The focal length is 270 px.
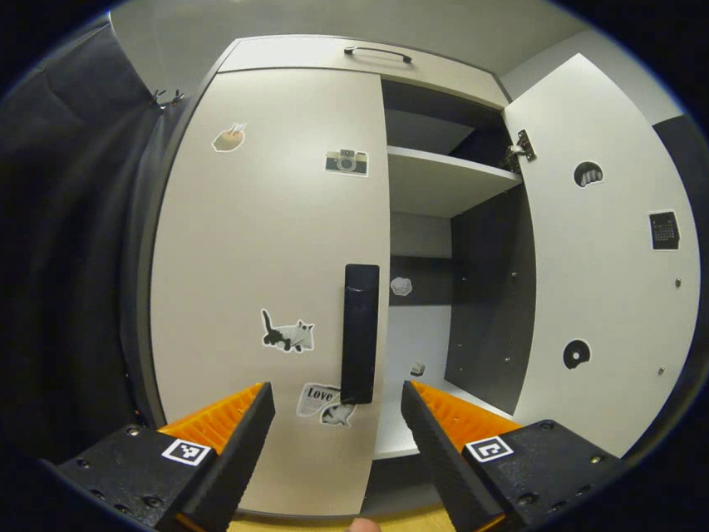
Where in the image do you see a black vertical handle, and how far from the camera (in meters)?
(358, 334), 0.226 meters

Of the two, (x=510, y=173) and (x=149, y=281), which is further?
(x=510, y=173)

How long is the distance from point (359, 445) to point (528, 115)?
572 mm

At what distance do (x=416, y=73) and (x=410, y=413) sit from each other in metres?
0.493

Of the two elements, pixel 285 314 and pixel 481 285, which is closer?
pixel 285 314

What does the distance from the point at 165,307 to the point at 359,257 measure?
20.9 centimetres

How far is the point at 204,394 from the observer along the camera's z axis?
0.711ft

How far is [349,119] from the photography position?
281 mm

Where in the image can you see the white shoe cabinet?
(302,53)

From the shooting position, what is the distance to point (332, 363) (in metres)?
0.243

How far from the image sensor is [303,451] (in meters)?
0.230

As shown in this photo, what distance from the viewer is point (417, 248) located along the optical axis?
0.563m

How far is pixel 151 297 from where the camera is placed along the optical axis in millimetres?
216

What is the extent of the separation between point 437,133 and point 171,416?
685 mm

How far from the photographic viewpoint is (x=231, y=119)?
257mm

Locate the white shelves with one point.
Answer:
[444,182]

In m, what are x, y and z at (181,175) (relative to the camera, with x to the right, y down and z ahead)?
(-0.193, -0.117, 0.238)

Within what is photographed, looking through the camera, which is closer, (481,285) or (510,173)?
(510,173)

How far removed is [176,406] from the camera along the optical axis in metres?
0.208

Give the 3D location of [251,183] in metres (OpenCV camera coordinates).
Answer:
(-0.106, -0.099, 0.251)
